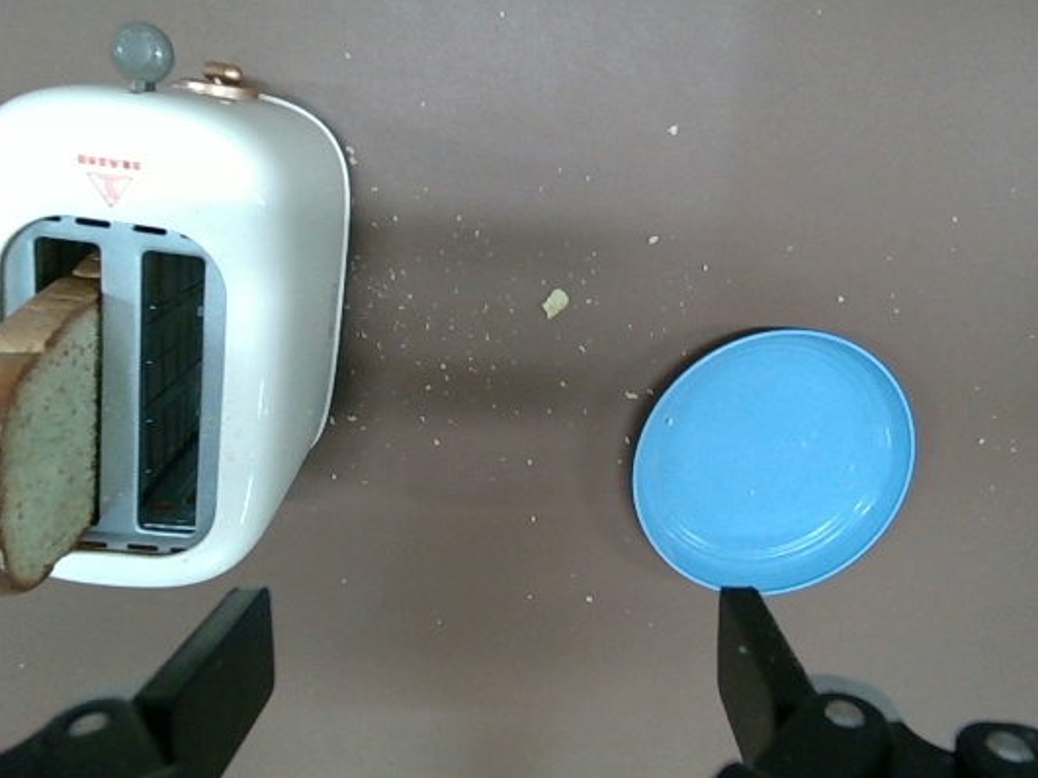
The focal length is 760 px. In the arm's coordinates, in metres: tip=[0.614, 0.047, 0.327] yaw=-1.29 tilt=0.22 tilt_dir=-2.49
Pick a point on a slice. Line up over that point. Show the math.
Slice: at (16, 431)
Going straight down, the gripper lands at: (487, 267)
Gap right in the image ≈ -0.164 m
Gap up in the image ≈ -0.003 m
Image right, in the arm's axes = (cos(yaw), sin(yaw)) = (cos(-1.29), sin(-1.29)) = (0.277, -0.961)
Image up, in the arm's axes = (-sin(yaw), cos(yaw)) = (0.961, 0.277)
Move = gap right · image right + gap up · image up = -0.164 · (0.277, -0.961) + (-0.003) · (0.961, 0.277) = (-0.048, 0.157) m
New position = tip + move = (0.614, 0.047) + (-0.048, 0.157) = (0.566, 0.204) m
Distance to move = √((-0.048)² + 0.157²) = 0.164 m
Lined up before the move (within 0.02 m)? 0.164 ≥ 0.02, so no
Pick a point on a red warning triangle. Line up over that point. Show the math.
Red warning triangle: at (112, 186)
Going straight down, the gripper lands at: (487, 267)
Gap right in the image ≈ -0.145 m
Gap up in the image ≈ 0.074 m
Image right, in the arm's axes = (cos(yaw), sin(yaw)) = (cos(-1.29), sin(-1.29)) = (0.277, -0.961)
Image up, in the arm's axes = (-sin(yaw), cos(yaw)) = (0.961, 0.277)
Move = gap right · image right + gap up · image up = -0.145 · (0.277, -0.961) + 0.074 · (0.961, 0.277) = (0.031, 0.160) m
New position = tip + move = (0.614, 0.047) + (0.031, 0.160) = (0.645, 0.207) m
Distance to move = √(0.031² + 0.160²) = 0.163 m
Lined up before the move (within 0.02 m)? 0.163 ≥ 0.02, so no
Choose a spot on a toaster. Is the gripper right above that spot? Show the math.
Toaster: at (202, 186)
Going straight down, the gripper lands at: (487, 267)
Gap right in the image ≈ -0.112 m
Gap up in the image ≈ 0.073 m
Image right, in the arm's axes = (cos(yaw), sin(yaw)) = (cos(-1.29), sin(-1.29)) = (0.277, -0.961)
Image up, in the arm's axes = (-sin(yaw), cos(yaw)) = (0.961, 0.277)
Move = gap right · image right + gap up · image up = -0.112 · (0.277, -0.961) + 0.073 · (0.961, 0.277) = (0.039, 0.128) m
New position = tip + move = (0.614, 0.047) + (0.039, 0.128) = (0.653, 0.175) m
Distance to move = √(0.039² + 0.128²) = 0.134 m
Lined up (within 0.02 m)? 0.134 ≥ 0.02, so no
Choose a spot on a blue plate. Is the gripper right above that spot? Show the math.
Blue plate: at (777, 450)
Going straight down, the gripper lands at: (487, 267)
Gap right in the image ≈ 0.197 m
Gap up in the image ≈ -0.136 m
Image right, in the arm's axes = (cos(yaw), sin(yaw)) = (cos(-1.29), sin(-1.29)) = (0.277, -0.961)
Image up, in the arm's axes = (-sin(yaw), cos(yaw)) = (0.961, 0.277)
Move = gap right · image right + gap up · image up = 0.197 · (0.277, -0.961) + (-0.136) · (0.961, 0.277) = (-0.076, -0.227) m
New position = tip + move = (0.614, 0.047) + (-0.076, -0.227) = (0.538, -0.180) m
Distance to move = √((-0.076)² + (-0.227)²) = 0.239 m
Lined up (within 0.02 m)? 0.239 ≥ 0.02, so no
